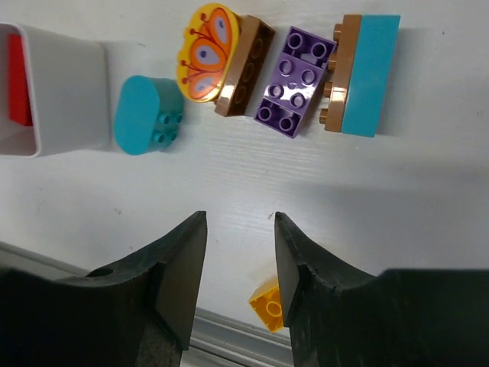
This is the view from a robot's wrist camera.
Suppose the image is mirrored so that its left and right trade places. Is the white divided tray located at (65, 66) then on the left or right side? right
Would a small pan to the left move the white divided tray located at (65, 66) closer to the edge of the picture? no
